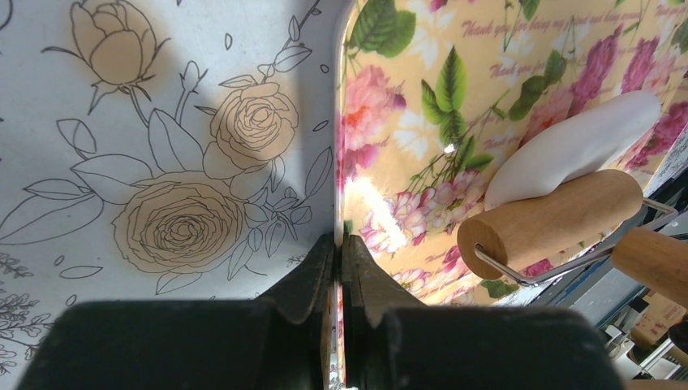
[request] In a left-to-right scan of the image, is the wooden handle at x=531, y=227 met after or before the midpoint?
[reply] After
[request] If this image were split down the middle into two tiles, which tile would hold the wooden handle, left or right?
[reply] Right
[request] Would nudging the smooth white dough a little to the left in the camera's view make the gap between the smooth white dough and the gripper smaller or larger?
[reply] Smaller
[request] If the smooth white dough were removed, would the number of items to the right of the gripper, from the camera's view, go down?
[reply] Yes
